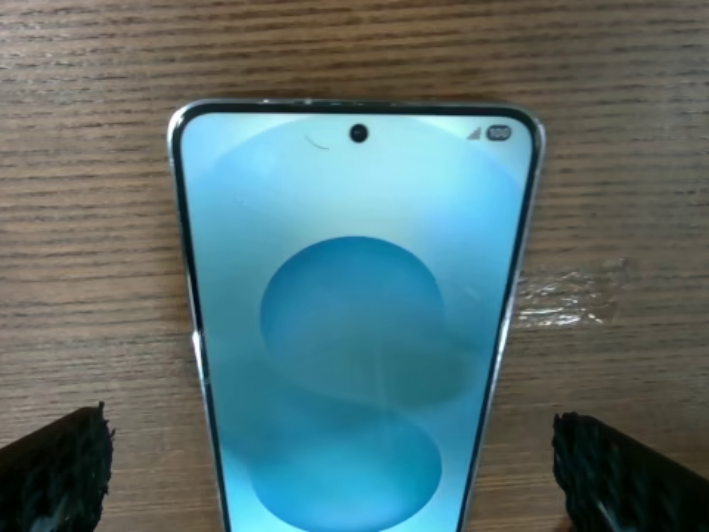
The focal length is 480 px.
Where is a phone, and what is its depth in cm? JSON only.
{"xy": [356, 200], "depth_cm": 9.5}
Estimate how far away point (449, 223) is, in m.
0.098
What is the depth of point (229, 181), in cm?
9.2
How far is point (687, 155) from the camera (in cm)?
10.4
